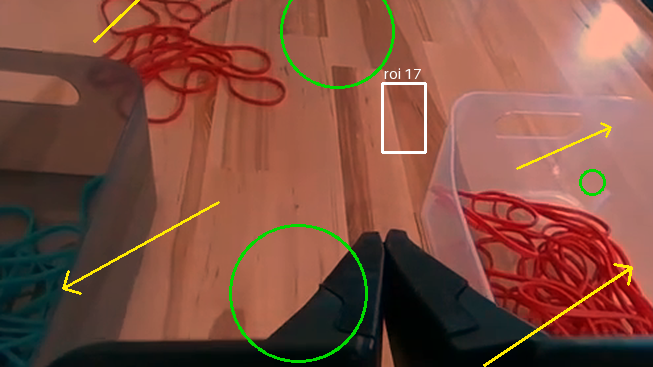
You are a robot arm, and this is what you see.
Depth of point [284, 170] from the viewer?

0.279 metres

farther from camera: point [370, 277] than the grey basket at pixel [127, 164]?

no

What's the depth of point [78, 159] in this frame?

0.247 metres

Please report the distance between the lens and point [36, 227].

0.231 metres

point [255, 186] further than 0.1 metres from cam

yes

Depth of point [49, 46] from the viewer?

0.323 metres

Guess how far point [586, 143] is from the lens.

0.335 metres

